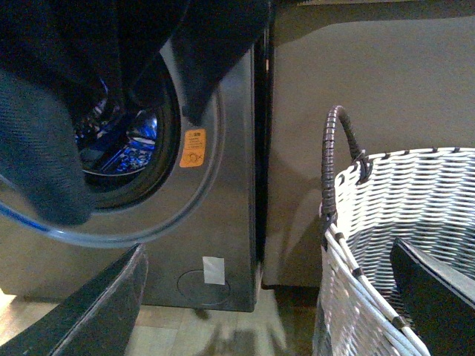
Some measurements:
Operator: Compute the distance along the gripper's forward axis from the finger tips to the yellow-orange sticker.
Robot: approx. 34.5 centimetres
Operator: How far forward, along the gripper's axis, is the grey-and-white woven basket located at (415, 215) from the tips of the jaws?
Robot: approx. 29.4 centimetres
Operator: Fingertips to the machine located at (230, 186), what's the distance?
Robot: approx. 38.0 centimetres
